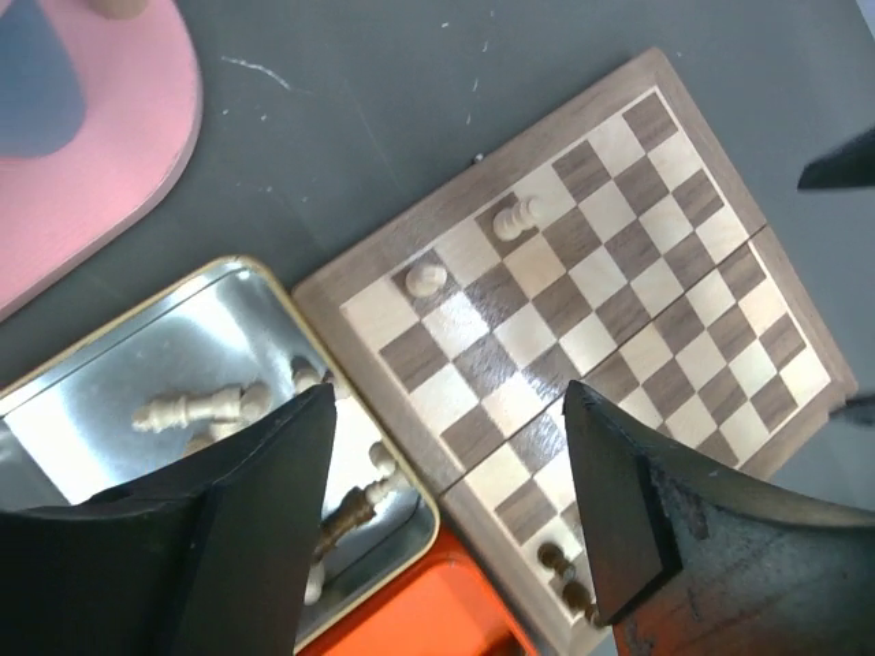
Operator: The board located at <651, 287> stays where it is. Does the orange tray located at <442, 608> need to move up or down in the image to get there?
Robot: up
Operator: To bring the orange tray located at <442, 608> to the board located at <651, 287>, should the robot move it toward the left or the right side of the image?
Robot: right
